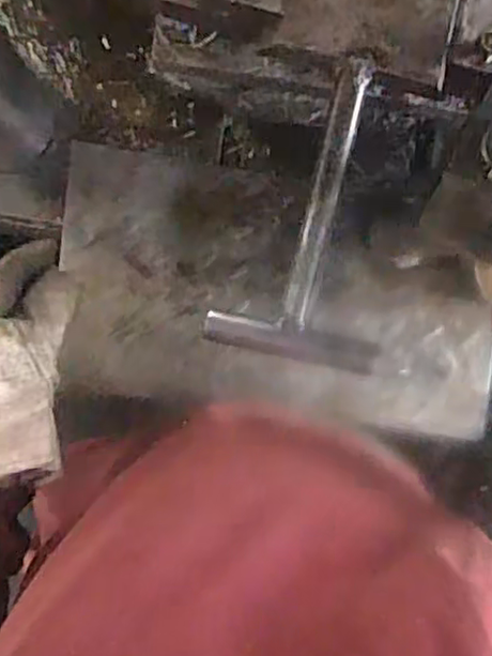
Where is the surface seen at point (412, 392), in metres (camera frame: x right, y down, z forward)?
(0.179, 0.069, 0.751)

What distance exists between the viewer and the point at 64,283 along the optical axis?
1.696ft

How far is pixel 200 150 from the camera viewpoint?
0.755m

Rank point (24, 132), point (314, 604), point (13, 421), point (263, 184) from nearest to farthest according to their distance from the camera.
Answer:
point (314, 604), point (13, 421), point (24, 132), point (263, 184)

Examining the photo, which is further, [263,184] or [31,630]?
[263,184]

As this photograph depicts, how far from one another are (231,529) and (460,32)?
401mm

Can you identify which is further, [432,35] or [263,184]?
[263,184]

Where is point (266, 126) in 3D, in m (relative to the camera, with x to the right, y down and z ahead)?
(0.022, -0.212, 0.753)

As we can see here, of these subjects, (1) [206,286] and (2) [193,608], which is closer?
(2) [193,608]

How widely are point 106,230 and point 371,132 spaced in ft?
0.949

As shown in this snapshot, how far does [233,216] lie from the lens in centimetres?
73.7

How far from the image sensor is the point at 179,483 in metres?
0.417

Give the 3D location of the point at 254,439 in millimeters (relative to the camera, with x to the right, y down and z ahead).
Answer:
(6, 76, 477)

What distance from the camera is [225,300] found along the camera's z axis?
746 mm

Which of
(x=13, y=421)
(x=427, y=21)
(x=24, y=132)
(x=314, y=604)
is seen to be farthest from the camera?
(x=24, y=132)

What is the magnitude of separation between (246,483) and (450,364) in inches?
16.09

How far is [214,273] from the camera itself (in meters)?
0.744

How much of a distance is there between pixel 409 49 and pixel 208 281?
31.7 cm

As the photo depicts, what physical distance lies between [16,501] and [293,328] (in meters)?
0.228

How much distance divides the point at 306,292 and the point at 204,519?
0.686ft

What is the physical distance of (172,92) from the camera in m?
0.745

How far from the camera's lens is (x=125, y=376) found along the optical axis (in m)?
0.750

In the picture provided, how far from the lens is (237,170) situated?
28.74 inches
